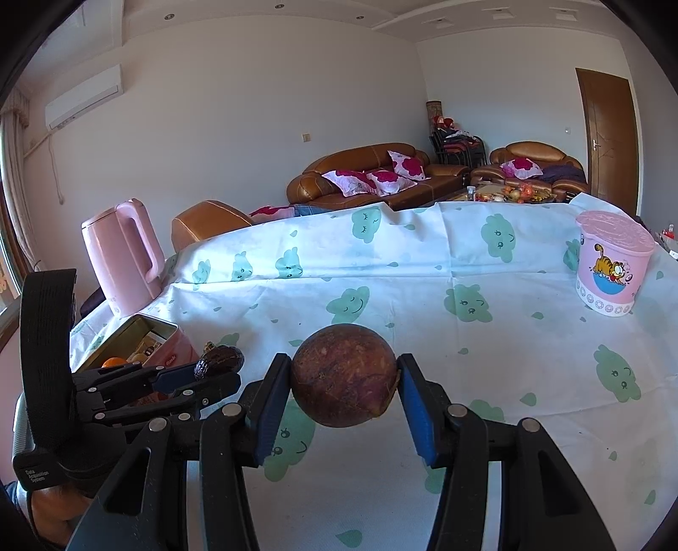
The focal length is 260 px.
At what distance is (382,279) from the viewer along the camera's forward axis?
1.009ft

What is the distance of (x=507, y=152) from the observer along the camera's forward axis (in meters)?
2.594

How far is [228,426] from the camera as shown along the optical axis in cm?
6.4

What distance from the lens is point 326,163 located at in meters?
2.417

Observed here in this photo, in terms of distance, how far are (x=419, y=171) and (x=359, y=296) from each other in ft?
9.572

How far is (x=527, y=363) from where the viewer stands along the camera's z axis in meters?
0.159

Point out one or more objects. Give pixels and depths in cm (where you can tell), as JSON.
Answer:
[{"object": "pink lidded cartoon cup", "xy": [610, 267]}, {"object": "pink kettle", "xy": [123, 259], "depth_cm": 36.8}, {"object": "tin box", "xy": [170, 354], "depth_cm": 20.1}, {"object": "round brown fruit", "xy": [343, 375], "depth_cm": 9.8}, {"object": "wrinkled fruit", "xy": [220, 359], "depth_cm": 16.7}]

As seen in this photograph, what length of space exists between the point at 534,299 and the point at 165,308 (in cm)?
52.1

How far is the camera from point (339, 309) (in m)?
0.278

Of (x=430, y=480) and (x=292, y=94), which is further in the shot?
(x=292, y=94)

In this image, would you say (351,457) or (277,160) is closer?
(351,457)

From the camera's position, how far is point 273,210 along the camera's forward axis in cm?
155.6

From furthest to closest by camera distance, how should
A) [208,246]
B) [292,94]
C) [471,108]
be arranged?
[471,108]
[292,94]
[208,246]

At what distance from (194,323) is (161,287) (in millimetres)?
244

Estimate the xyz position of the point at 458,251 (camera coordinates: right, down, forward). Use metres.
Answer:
(0.138, -0.048, 0.285)

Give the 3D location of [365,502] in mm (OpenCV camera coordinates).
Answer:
(13, 119, 111)

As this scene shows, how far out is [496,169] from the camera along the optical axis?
2.473 m

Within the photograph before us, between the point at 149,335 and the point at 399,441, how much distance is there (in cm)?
35.0
